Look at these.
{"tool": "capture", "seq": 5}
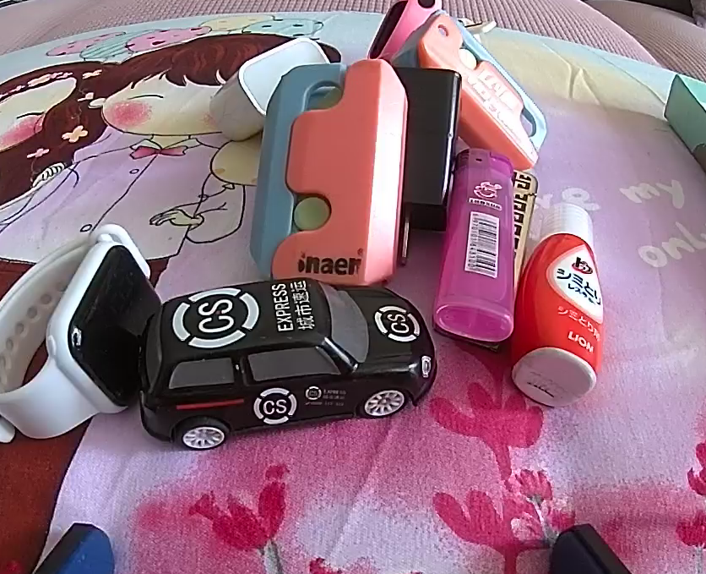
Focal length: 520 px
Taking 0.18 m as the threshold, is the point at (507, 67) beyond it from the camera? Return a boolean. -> true
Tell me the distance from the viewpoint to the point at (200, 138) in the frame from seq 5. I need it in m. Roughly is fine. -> 0.23 m
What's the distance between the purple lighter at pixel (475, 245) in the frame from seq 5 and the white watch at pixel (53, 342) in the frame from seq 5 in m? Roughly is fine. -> 0.11 m
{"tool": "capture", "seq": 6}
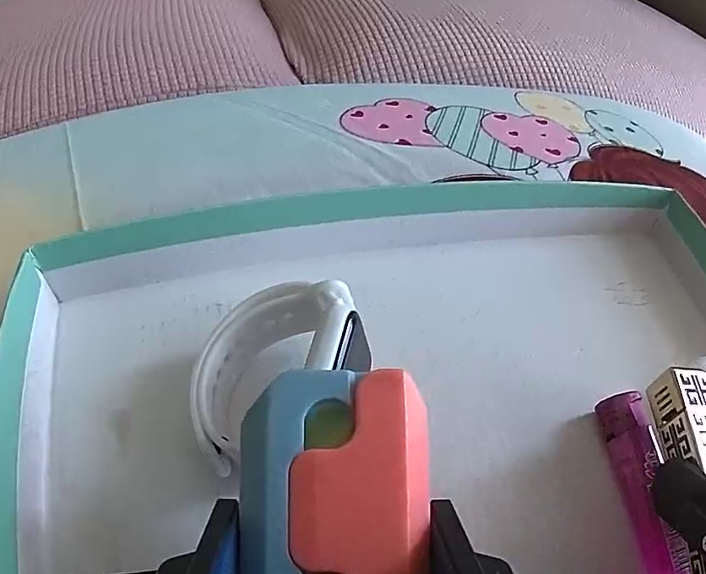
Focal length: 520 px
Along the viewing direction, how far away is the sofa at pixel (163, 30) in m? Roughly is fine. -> 0.40 m
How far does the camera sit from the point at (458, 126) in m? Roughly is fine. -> 0.29 m
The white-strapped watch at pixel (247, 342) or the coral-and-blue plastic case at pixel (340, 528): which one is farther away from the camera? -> the white-strapped watch
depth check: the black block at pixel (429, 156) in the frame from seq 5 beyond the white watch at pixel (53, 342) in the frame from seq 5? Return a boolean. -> true
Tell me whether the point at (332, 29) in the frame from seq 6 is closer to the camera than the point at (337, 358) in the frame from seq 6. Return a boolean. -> false
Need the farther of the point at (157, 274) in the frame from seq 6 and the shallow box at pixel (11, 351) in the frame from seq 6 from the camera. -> the point at (157, 274) in the frame from seq 6
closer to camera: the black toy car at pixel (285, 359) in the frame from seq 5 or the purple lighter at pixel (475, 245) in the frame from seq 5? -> the black toy car
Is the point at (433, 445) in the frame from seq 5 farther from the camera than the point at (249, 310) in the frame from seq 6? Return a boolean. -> false
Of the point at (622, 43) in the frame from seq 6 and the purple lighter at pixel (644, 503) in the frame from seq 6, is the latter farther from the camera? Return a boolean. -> false
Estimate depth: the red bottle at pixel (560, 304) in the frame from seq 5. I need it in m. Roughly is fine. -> 0.13 m
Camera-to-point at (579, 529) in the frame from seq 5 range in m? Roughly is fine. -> 0.09 m
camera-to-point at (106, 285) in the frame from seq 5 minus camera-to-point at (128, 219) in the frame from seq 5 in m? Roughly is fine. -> -0.06 m
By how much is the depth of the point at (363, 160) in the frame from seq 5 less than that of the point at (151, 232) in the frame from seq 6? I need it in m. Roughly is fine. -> 0.04 m
